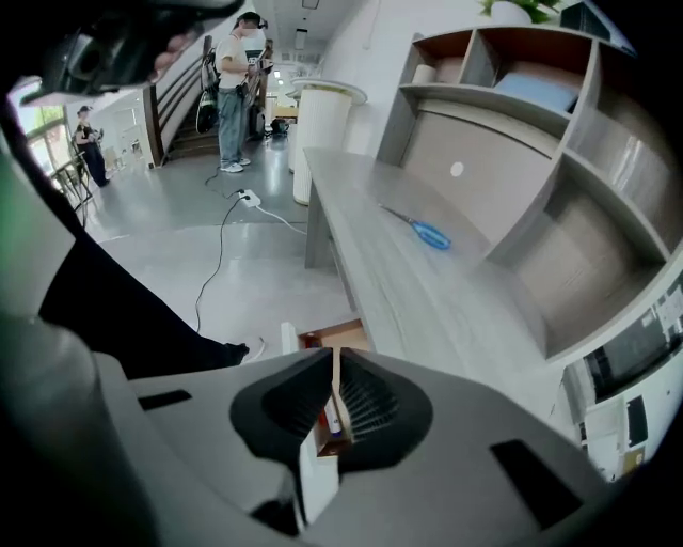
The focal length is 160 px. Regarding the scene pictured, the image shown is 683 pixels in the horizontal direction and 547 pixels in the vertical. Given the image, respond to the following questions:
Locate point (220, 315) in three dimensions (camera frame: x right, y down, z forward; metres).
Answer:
(-0.664, 0.253, 0.754)

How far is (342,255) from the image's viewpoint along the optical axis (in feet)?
0.64

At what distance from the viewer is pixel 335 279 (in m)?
1.07

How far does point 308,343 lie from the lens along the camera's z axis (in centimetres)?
26.6

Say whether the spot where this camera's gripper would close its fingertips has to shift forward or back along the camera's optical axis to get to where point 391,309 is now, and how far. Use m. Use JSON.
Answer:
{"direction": "forward", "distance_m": 0.049}

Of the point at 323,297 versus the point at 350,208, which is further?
the point at 323,297

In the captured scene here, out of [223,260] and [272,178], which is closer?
[223,260]

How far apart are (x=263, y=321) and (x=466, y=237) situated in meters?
0.94

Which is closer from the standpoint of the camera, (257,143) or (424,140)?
(424,140)

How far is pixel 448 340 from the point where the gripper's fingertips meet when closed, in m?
0.13

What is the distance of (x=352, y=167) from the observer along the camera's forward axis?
0.46 meters

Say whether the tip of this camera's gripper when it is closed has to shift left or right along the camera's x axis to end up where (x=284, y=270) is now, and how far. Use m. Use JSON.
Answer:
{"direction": "left", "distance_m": 0.364}

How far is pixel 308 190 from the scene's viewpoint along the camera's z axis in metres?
1.01

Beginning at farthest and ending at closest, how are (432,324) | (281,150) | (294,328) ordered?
(281,150) > (294,328) > (432,324)

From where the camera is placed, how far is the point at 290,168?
146.9 centimetres

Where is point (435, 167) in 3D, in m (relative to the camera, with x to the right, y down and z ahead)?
(0.365, -0.392, 0.497)

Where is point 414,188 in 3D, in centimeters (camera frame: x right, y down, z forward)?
(24.2, -26.6, 46.3)

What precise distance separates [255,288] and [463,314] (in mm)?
999

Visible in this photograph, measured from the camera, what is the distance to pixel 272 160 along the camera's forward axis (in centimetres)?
169.2

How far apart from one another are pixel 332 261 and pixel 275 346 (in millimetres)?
622

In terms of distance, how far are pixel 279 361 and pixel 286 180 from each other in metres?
1.60

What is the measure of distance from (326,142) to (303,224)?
51.8 cm

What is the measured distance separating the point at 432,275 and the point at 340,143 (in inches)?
41.10

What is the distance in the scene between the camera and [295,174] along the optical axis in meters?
0.99

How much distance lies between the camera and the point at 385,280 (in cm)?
17.9

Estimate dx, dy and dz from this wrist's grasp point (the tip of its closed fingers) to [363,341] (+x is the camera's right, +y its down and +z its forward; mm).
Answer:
(47, 69, 155)

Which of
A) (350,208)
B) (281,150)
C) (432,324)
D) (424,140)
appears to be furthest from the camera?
(281,150)
